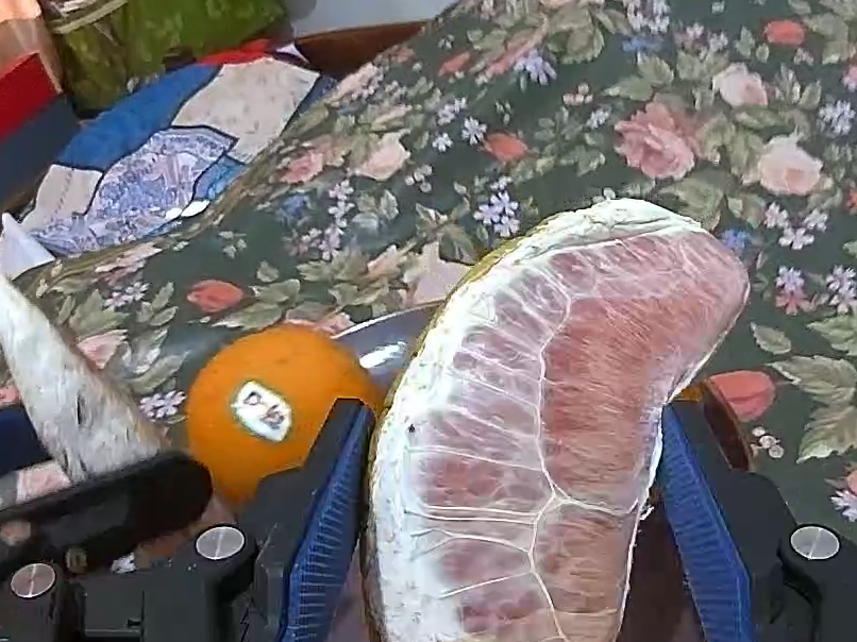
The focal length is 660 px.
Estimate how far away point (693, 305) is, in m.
0.129
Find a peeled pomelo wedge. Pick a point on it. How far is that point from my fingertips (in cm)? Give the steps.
Where the fingertips would meet: pixel (515, 439), depth ~ 12.9 cm
Peeled pomelo wedge: pixel (515, 452), depth ~ 10.6 cm
Ahead = object depth - fingertip depth = 10.6 - 12.9 = -2.3 cm
Right of the fingertips ~ 0.0 cm
Down from the fingertips ~ -0.4 cm
Total distance = sqrt(ahead**2 + right**2 + down**2) = sqrt((-2.3)**2 + 0.0**2 + (-0.4)**2) = 2.3 cm
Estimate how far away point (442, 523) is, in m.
0.097
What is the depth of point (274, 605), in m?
0.068
